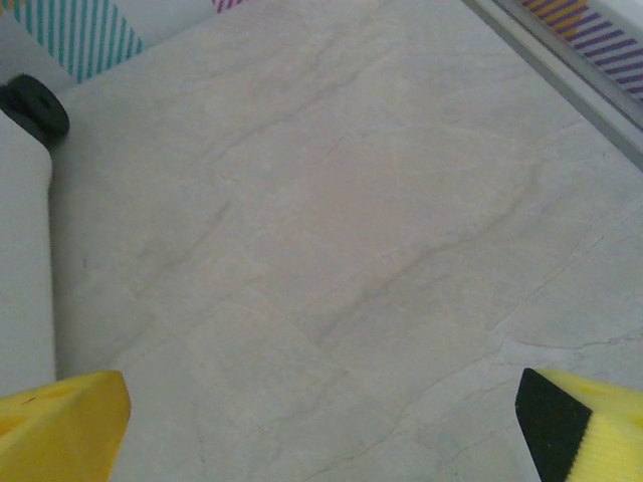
**Depth estimate for the luggage at (22, 272), please. Report lengths in cm.**
25.1 cm

**how far apart the luggage at (22, 272) and the point at (73, 98)
Report lengths in cm.**
24.6 cm

**What distance is the point at (73, 98) from the camera at? Report lengths in cm.**
41.3 cm

